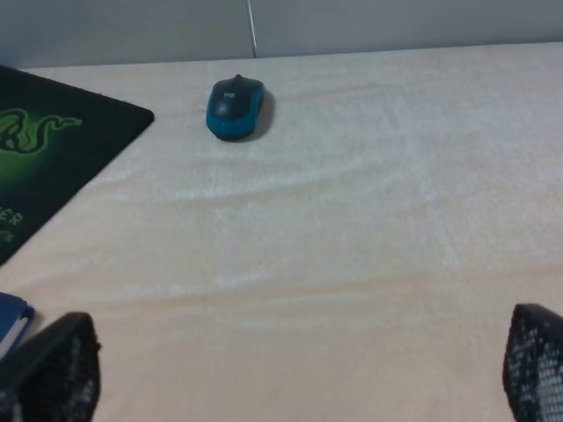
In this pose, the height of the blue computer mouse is 0.040 m.
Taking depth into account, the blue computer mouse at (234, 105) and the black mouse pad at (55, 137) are 0.205 m apart.
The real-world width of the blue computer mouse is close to 0.054 m.
